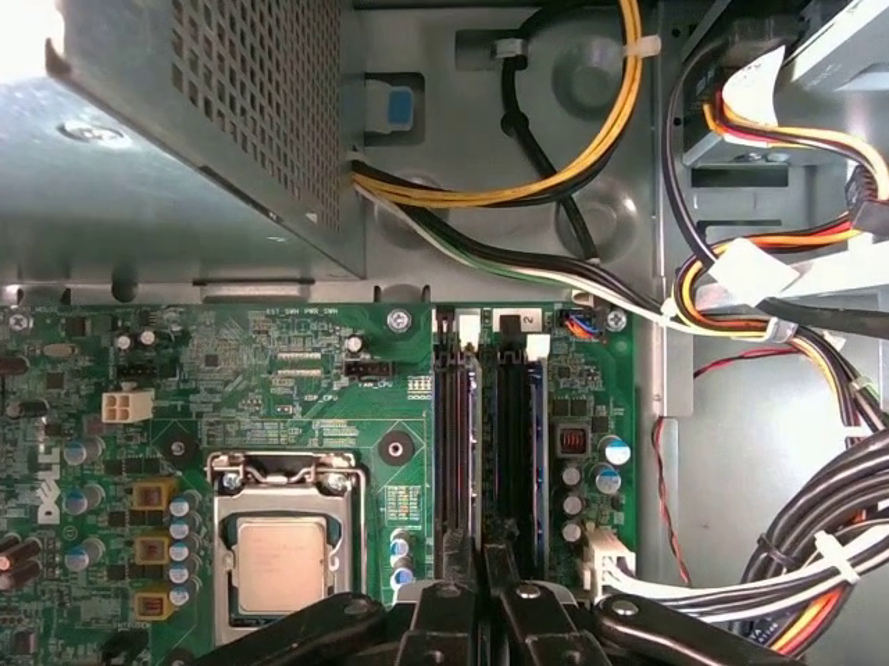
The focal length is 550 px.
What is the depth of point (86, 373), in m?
0.19
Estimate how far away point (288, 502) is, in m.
0.18
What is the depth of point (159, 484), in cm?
18.0
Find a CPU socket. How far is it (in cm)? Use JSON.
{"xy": [281, 555], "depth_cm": 18.0}
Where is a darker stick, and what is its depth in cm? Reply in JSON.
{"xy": [472, 430], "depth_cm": 16.4}
